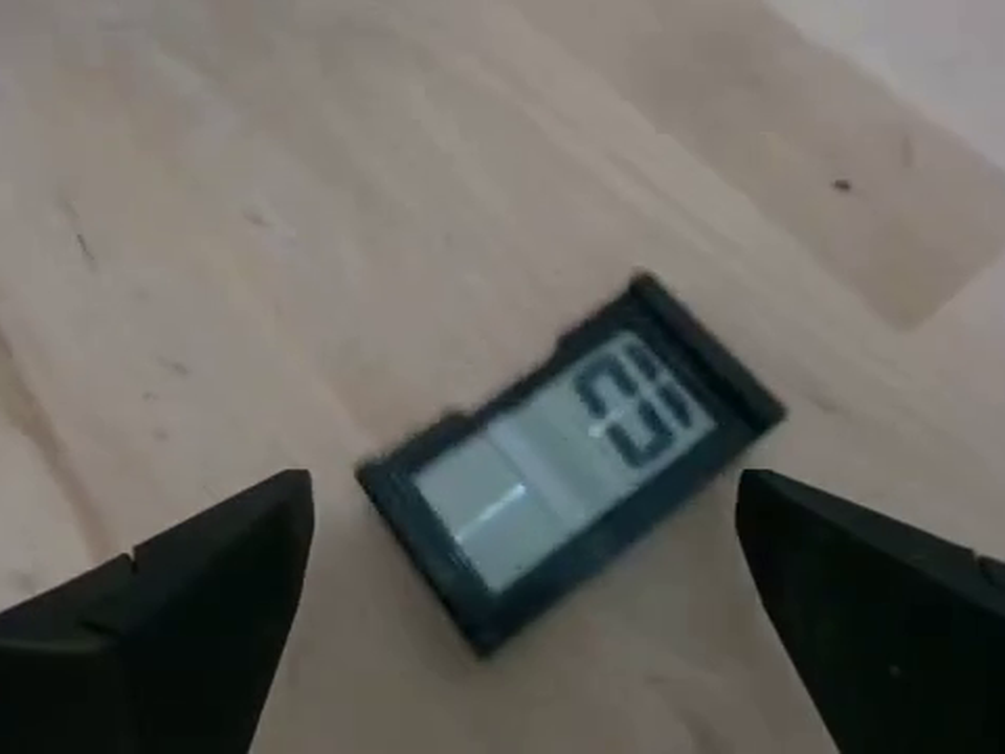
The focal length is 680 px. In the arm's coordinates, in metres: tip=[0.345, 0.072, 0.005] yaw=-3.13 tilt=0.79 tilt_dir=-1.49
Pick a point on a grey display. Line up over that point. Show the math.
Grey display: at (570, 453)
Where the gripper would land: (523, 494)
Offset right in the image ≈ 0.008 m
Offset up in the image ≈ 0.007 m
Image right, in the arm's axes = (cos(yaw), sin(yaw)) = (cos(-3.13), sin(-3.13)) = (-1.000, -0.012)
Image up, in the arm's axes = (-sin(yaw), cos(yaw)) = (0.012, -1.000)
Move = offset right * image right + offset up * image up = 0.008 * (-1.000, -0.012) + 0.007 * (0.012, -1.000) = (-0.008, -0.007) m
Goal = tip + move = (0.345, 0.072) + (-0.008, -0.007) = (0.337, 0.065) m
Distance to move = sqrt((-0.008)^2 + (-0.007)^2) = 0.011 m
Lined up before moving (within 0.02 m)? 0.011 < 0.02, so yes
